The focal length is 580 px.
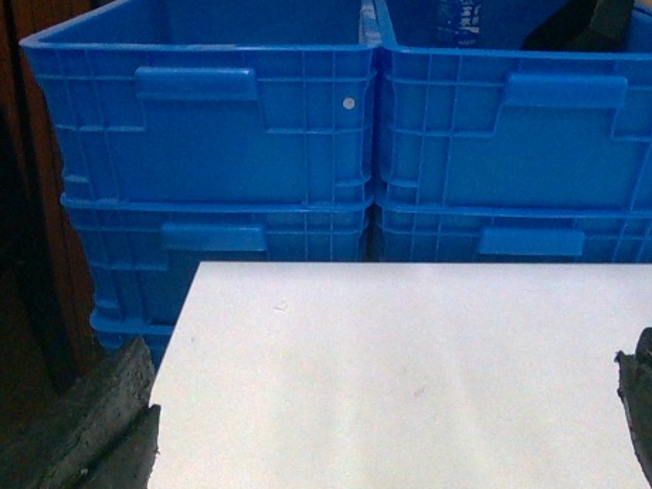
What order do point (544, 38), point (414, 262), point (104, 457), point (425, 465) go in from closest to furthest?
point (104, 457)
point (425, 465)
point (414, 262)
point (544, 38)

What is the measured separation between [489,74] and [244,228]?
0.27 m

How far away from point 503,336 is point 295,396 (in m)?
0.19

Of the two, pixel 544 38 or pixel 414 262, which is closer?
pixel 414 262

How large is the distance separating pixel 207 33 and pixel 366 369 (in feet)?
2.08

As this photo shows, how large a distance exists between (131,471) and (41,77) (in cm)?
50.4

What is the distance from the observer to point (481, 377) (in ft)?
1.46

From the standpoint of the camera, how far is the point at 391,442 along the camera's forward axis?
0.39 m

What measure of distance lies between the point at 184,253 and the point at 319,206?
149 mm

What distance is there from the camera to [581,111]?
0.51m

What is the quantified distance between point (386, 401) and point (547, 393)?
0.406 feet

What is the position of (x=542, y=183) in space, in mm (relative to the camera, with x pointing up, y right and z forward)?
(60, 211, 550)

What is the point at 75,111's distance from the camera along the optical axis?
1.704ft

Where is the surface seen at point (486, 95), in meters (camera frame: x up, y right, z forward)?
(0.134, 0.144, 0.505)

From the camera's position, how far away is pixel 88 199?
0.57m

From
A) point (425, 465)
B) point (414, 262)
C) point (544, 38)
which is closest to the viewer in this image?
point (425, 465)

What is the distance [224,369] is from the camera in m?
0.46

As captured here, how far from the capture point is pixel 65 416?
82 mm

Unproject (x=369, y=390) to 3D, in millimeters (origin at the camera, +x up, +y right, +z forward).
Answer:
(-111, 33, 436)

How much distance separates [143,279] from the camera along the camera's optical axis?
24.39 inches

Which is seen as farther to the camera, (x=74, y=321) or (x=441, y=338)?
(x=74, y=321)

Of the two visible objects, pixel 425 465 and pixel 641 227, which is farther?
pixel 641 227

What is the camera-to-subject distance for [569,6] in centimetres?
74.2
